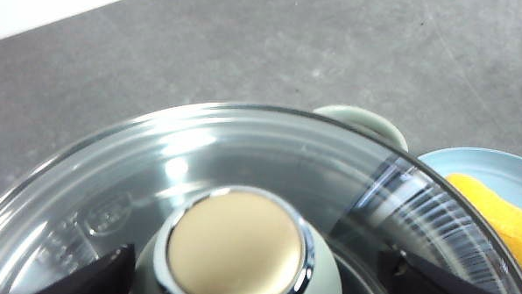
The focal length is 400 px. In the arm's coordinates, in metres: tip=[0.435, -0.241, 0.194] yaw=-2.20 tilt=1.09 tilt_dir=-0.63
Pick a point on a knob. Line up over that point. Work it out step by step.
Knob: pixel (236, 280)
Where the gripper would land: (258, 254)
Error right in the image: about -0.006 m
Error up in the image: about -0.018 m
Image right, in the arm's axes = (cos(yaw), sin(yaw)) = (cos(-2.20), sin(-2.20)) = (-0.589, -0.808)
Image up, in the arm's axes = (-sin(yaw), cos(yaw)) = (0.808, -0.589)
Move = error right * image right + error up * image up = -0.006 * (-0.589, -0.808) + (-0.018) * (0.808, -0.589) = (-0.011, 0.015) m
New position = tip + move = (0.435, -0.241) + (-0.011, 0.015) = (0.424, -0.226) m
Distance to move = sqrt((-0.011)^2 + 0.015^2) = 0.019 m
Lined up already (within 0.02 m)? 0.019 < 0.02, so yes
